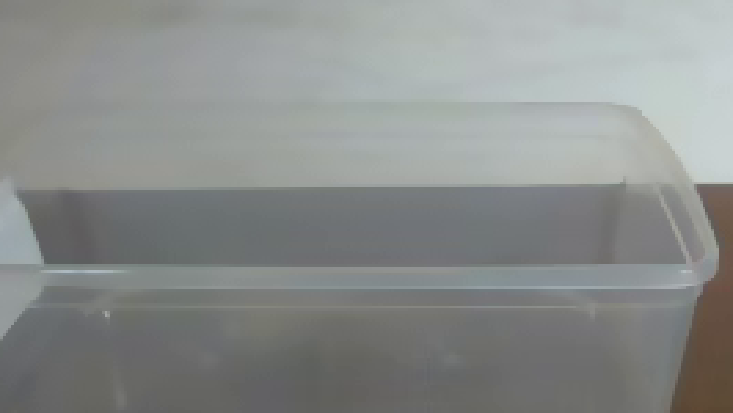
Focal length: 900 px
Depth ordering question: the spot at pixel (53, 227) in front of the spot at pixel (235, 37) relative to the camera?
1. Yes 2. No
Answer: 1.
Taking 1000 millimetres as the threshold, is the spot at pixel (296, 246) beyond it from the camera?
1. Yes 2. No
Answer: 2.
distance camera the spot at pixel (354, 12)
1. 1180 millimetres 2. 595 millimetres 3. 300 millimetres
Answer: 2.
what's the real distance the spot at pixel (409, 119) to the spot at pixel (53, 227)
1. 238 millimetres 2. 156 millimetres
Answer: 1.
The spot at pixel (428, 26) is less than 1300 millimetres from camera, true?
1. Yes 2. No
Answer: 1.
How far is the spot at pixel (208, 45) from where the picture was taken?
1. 612 millimetres 2. 361 millimetres
Answer: 1.
I want to know how far the spot at pixel (409, 119) is from the camera.
1. 1306 millimetres 2. 5821 millimetres 3. 2757 millimetres 4. 619 millimetres
Answer: 4.
